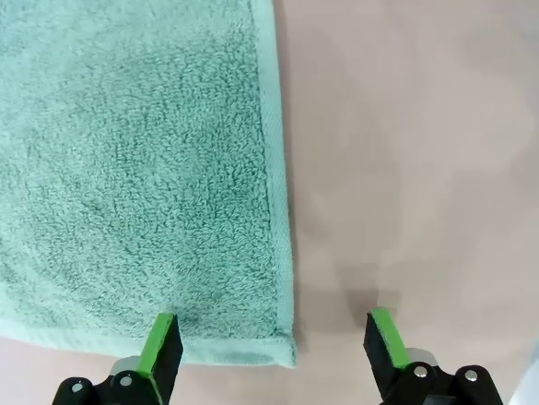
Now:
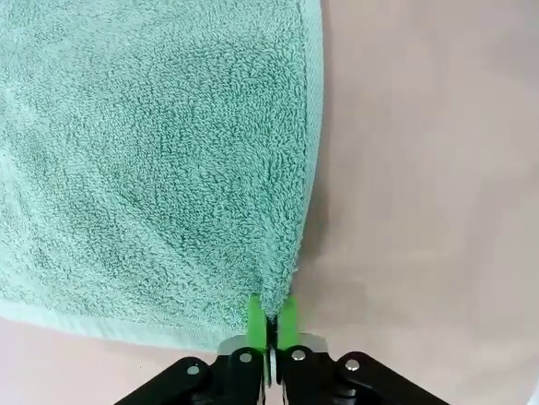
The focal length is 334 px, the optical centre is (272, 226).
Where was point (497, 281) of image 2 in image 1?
[474, 282]
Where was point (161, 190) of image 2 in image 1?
[119, 199]
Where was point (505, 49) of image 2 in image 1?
[474, 40]
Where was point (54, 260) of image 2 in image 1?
[20, 273]
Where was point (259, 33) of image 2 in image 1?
[209, 37]
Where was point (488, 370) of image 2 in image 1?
hidden
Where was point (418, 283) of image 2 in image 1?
[390, 288]
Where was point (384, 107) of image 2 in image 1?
[345, 106]
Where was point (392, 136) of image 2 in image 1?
[355, 137]
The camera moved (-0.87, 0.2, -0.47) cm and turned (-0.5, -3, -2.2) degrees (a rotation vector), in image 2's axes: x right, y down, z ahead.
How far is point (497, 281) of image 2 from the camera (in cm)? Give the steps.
In image 1: (474, 282)
Lens distortion: too large to triangulate
Depth by eye ≈ 13.8 cm
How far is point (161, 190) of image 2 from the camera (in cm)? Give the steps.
In image 1: (119, 199)
Lens distortion: too large to triangulate
Depth by eye ≈ 13.9 cm
